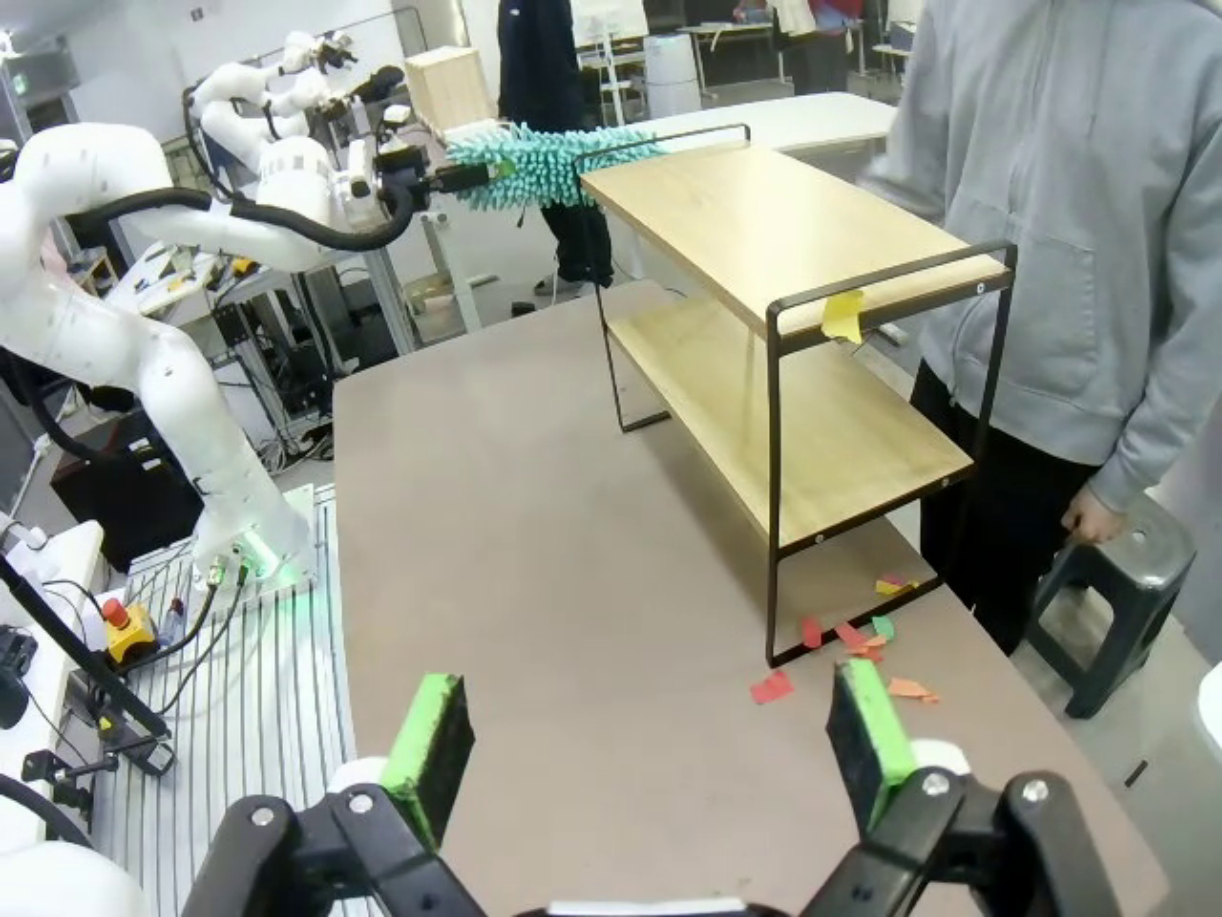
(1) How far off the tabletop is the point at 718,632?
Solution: 0.0 cm.
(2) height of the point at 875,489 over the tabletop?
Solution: 16.1 cm.
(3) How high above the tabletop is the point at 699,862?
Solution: 0.0 cm.
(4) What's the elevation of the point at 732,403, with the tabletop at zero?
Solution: 16.2 cm.
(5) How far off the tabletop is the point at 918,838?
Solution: 45.2 cm.
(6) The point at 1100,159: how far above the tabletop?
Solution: 38.6 cm.
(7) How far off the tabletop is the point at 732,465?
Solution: 16.1 cm.
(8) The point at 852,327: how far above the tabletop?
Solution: 34.0 cm.
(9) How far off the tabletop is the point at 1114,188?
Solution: 36.3 cm.
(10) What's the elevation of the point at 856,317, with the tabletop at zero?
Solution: 34.3 cm.
